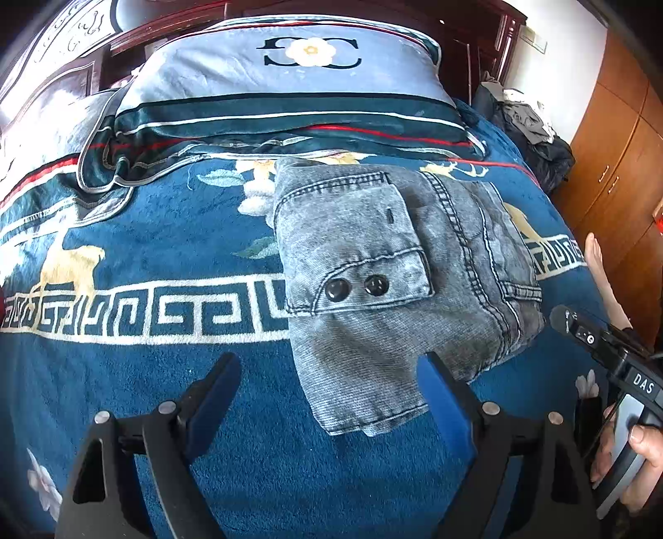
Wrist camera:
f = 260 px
### Out of the surface at (x=371, y=147) and the surface at (x=521, y=356), which one is the farther away?
the surface at (x=371, y=147)

### Find the distance between the surface at (x=282, y=248) and the camera.
That's 177 mm.

### Give me the depth of the surface at (x=337, y=174).
Depth: 193 mm.

### Depth to the surface at (x=417, y=467), please.
Approximately 129 mm.

